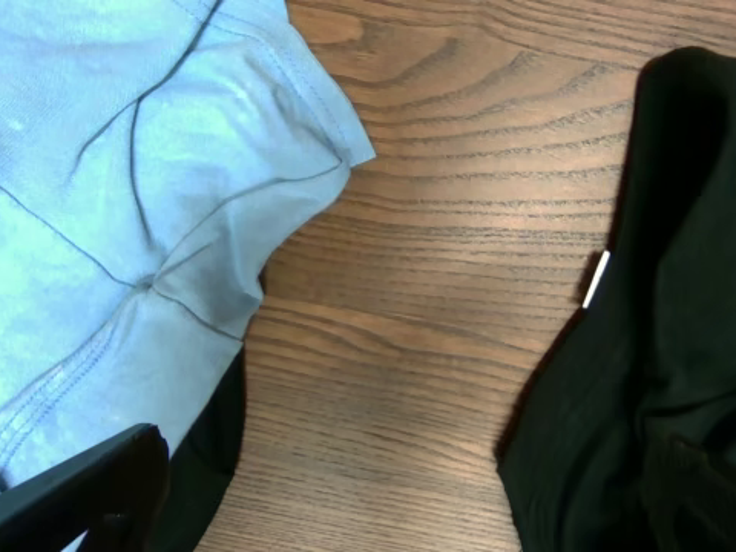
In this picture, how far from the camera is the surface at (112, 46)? 205 mm
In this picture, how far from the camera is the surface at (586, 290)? 211 mm
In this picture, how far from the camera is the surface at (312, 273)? 224 mm
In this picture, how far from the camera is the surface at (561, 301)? 212 mm
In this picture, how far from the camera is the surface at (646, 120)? 197 mm
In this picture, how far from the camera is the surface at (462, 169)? 210 mm
